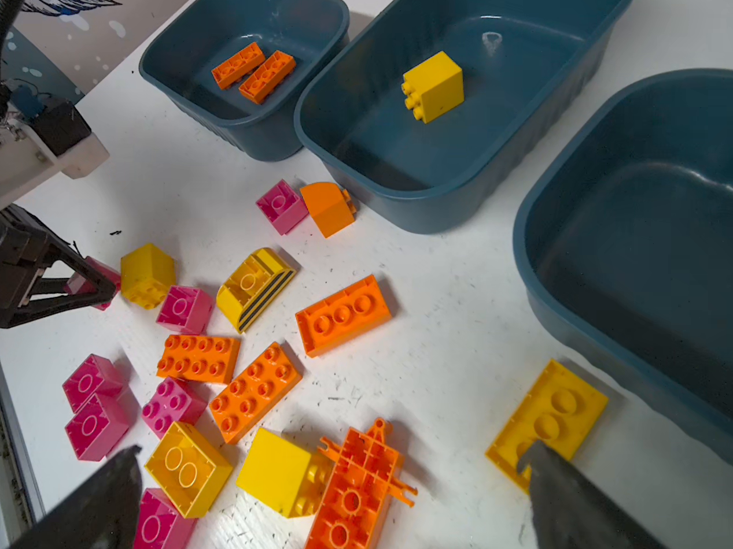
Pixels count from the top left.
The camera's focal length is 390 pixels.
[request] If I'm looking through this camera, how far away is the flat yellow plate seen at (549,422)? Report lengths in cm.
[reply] roughly 22.2 cm
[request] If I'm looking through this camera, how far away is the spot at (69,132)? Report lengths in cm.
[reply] roughly 24.7 cm
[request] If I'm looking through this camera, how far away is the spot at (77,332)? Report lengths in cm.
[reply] roughly 35.5 cm
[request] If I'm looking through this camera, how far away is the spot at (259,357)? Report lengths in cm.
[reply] roughly 28.4 cm
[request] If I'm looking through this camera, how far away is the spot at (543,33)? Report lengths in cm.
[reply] roughly 34.2 cm
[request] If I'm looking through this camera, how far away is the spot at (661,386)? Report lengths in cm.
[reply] roughly 17.1 cm
